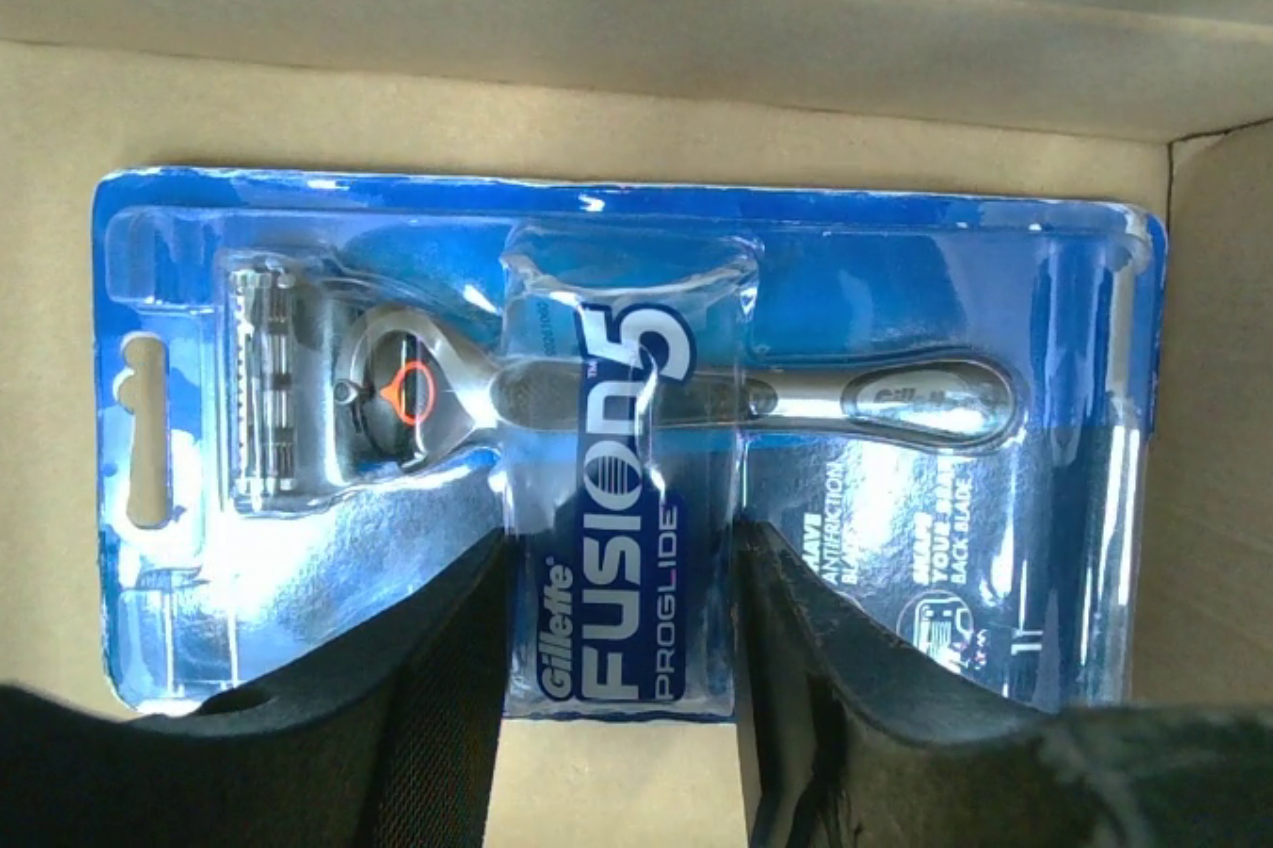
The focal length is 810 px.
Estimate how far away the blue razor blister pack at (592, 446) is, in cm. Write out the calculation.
Actual size ≈ 20.3 cm
Endpoints: (98, 438), (1141, 455)
Apparent size = sqrt((1141 - 98)^2 + (455 - 438)^2) = 1043 px
Depth = focal length * actual size / apparent size = 810 * 20.3 / 1043 = 15.8 cm
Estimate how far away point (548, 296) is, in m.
0.14
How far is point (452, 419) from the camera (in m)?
0.15
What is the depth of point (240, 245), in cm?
14.8
